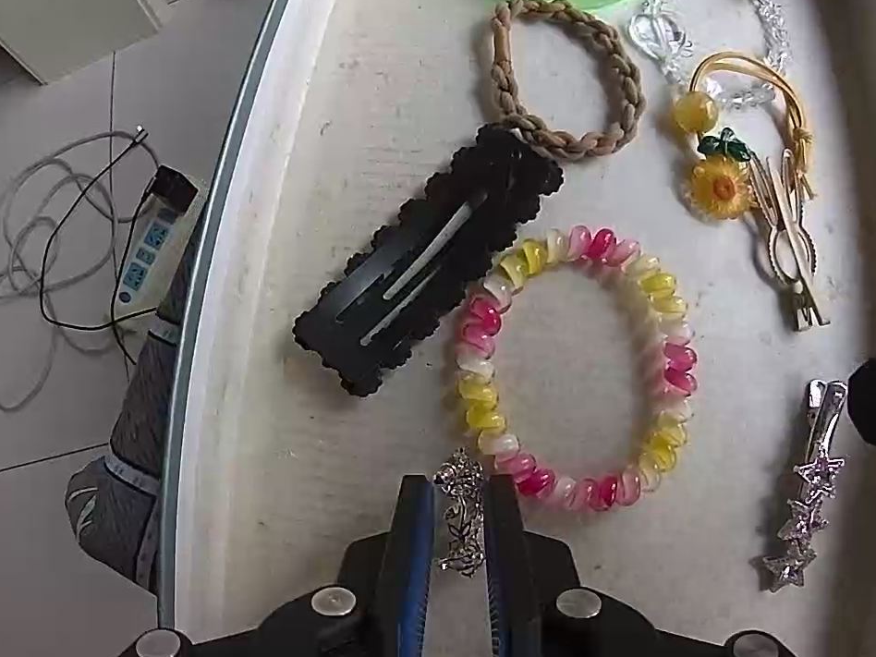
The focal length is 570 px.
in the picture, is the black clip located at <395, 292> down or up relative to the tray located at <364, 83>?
down
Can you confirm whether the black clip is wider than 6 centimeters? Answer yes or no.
No.
